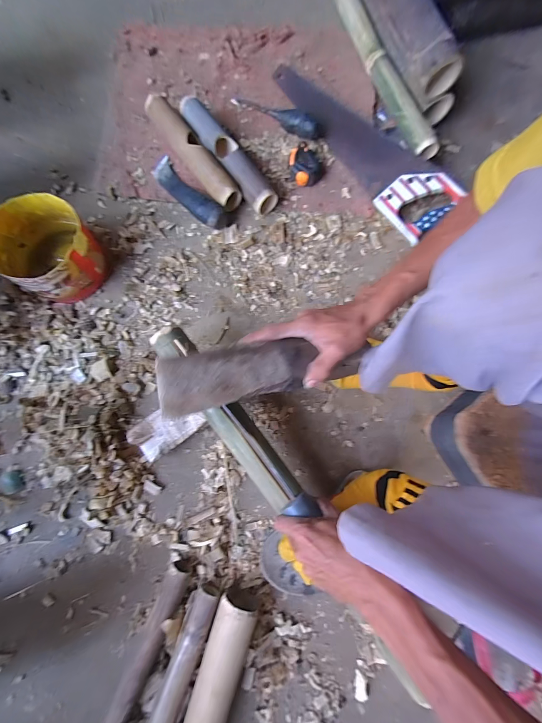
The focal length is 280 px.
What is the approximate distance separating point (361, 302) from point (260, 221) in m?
0.352

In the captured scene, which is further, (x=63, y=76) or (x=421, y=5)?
(x=63, y=76)

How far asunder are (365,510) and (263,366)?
0.166 meters

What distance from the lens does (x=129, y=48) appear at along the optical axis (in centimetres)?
65.4

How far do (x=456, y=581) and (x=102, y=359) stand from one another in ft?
1.719

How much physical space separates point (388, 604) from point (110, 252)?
26.06 inches

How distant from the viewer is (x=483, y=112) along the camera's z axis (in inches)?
25.65

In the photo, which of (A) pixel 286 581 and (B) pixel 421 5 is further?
(B) pixel 421 5

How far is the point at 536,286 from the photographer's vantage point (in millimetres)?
128

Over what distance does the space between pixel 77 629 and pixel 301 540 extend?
0.400 metres

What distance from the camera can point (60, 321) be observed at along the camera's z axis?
0.491m

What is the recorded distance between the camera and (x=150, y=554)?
0.425 metres

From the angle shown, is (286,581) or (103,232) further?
(103,232)

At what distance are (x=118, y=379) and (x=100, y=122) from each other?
22.65 inches

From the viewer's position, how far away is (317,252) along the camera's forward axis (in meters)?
0.571

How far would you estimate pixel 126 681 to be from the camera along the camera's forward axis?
358 millimetres

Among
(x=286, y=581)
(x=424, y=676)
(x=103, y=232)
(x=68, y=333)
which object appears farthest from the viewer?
(x=103, y=232)

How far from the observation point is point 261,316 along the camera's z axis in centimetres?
53.9

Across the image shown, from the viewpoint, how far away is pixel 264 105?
0.628 metres

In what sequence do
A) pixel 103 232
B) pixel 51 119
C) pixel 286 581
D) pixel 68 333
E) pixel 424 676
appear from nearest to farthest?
pixel 424 676
pixel 286 581
pixel 68 333
pixel 103 232
pixel 51 119

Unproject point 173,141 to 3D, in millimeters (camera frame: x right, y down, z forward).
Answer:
(-197, -434, 566)

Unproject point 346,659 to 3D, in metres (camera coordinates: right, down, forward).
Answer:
(0.115, 0.464, 0.420)

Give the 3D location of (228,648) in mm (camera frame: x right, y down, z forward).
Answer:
(-59, 390, 360)
